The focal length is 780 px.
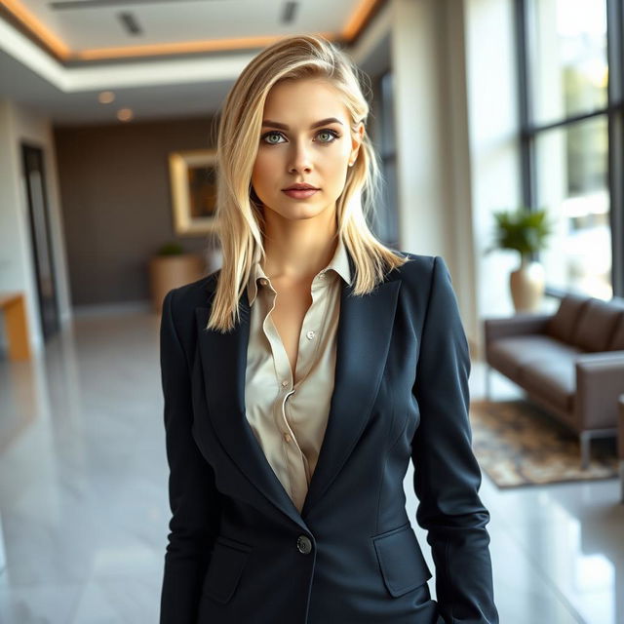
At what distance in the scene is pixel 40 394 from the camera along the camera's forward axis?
24.8 feet

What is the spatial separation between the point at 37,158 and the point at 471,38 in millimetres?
7590

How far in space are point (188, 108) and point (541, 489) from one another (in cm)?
1045

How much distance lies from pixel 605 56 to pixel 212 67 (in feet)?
18.2

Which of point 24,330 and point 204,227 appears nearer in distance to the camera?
point 24,330

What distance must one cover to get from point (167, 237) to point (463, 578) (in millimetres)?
13665

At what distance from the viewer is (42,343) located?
10.9m

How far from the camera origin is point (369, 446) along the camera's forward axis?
1.20 meters

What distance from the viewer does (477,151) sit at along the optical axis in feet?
25.4

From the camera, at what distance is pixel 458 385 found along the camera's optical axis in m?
1.24

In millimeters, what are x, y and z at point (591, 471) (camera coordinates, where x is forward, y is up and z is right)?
(4512, -919, 1611)

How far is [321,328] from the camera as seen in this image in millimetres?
1321

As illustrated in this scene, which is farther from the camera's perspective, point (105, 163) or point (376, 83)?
point (105, 163)

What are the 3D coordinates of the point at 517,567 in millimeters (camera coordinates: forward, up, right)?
(3361, -1100, 882)

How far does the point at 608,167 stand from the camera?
6.10 m

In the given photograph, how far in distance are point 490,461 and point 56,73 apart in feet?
24.5

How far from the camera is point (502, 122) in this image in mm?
7750

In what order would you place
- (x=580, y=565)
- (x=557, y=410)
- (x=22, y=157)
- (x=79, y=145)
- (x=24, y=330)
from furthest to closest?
(x=79, y=145)
(x=22, y=157)
(x=24, y=330)
(x=557, y=410)
(x=580, y=565)

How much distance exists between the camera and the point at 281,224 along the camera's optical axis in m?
1.37

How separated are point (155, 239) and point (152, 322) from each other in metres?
2.34

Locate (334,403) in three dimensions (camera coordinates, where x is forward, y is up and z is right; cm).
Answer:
(119, -14, 3)

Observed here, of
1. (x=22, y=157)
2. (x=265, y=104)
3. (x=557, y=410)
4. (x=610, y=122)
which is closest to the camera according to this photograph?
(x=265, y=104)

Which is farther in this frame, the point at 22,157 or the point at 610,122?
the point at 22,157
